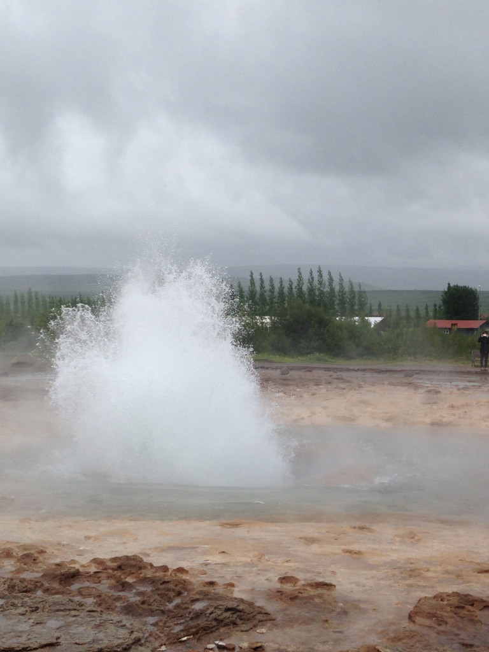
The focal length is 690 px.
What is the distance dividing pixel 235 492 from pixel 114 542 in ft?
8.51

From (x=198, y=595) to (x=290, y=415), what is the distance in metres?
9.67

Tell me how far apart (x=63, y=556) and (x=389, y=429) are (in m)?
8.36

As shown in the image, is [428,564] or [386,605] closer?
[386,605]

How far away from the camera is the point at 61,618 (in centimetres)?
474

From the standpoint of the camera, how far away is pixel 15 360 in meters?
24.0

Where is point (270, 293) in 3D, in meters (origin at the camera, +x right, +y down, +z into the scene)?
(1.91, -2.43, 51.19)

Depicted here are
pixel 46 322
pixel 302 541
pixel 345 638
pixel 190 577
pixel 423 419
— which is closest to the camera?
pixel 345 638

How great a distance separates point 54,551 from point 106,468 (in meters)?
4.13

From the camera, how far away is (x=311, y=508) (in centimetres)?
814

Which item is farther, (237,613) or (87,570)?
(87,570)

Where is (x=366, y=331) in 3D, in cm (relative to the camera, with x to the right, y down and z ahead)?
(481, 21, 2727)

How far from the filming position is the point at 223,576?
5527 millimetres

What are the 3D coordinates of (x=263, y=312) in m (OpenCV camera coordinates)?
(1.13, -0.79, 40.06)

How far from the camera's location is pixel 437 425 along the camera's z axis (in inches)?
520

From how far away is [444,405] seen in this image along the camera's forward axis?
14469 mm

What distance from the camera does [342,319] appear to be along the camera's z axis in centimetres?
3012

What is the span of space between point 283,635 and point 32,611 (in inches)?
70.2

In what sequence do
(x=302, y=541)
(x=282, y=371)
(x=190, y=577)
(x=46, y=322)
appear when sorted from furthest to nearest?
1. (x=46, y=322)
2. (x=282, y=371)
3. (x=302, y=541)
4. (x=190, y=577)

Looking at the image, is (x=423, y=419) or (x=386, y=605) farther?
(x=423, y=419)

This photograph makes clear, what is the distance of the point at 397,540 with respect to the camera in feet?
22.4

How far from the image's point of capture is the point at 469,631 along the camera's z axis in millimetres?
4488

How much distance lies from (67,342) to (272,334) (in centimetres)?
1683
